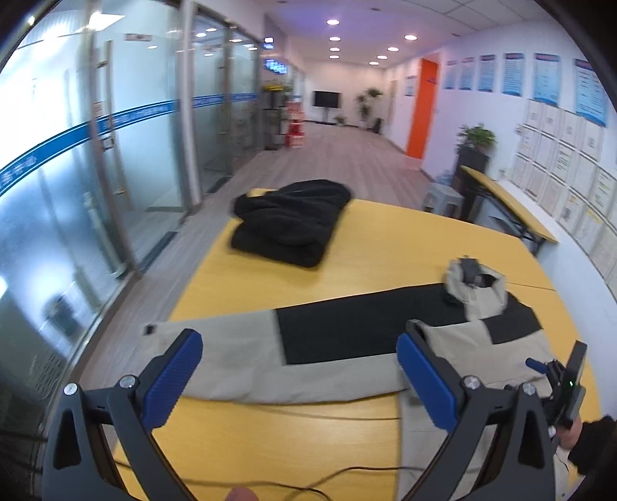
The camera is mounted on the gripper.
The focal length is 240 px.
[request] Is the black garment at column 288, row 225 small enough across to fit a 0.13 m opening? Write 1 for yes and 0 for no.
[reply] 0
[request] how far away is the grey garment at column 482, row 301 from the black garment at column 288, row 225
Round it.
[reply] Roughly 0.57 m
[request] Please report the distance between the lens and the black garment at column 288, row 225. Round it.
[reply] Roughly 0.57 m
